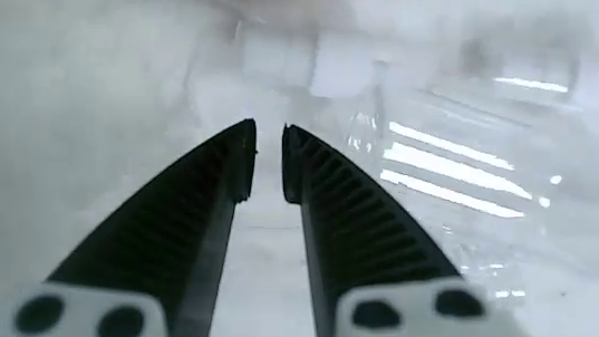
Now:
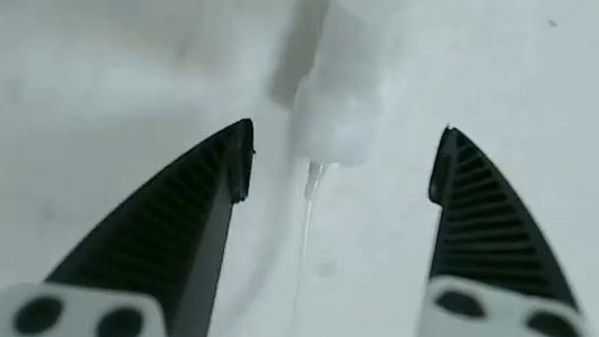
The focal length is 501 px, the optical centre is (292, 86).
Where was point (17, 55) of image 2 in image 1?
out of view
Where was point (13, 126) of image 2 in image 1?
out of view
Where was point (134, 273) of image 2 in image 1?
on the gripper
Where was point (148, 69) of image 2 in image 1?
out of view
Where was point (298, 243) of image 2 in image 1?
out of view
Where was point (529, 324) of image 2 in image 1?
on the gripper
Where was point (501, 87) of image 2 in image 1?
out of view
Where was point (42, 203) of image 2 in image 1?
out of view
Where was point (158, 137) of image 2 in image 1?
out of view
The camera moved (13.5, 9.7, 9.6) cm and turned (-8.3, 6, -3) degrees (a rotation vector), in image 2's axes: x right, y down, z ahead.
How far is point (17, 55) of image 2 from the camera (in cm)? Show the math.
Same point in image 1: out of view, so can't triangulate
Depth ≈ 13.9 cm
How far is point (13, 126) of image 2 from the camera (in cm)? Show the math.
Same point in image 1: out of view, so can't triangulate
Depth ≈ 14.5 cm
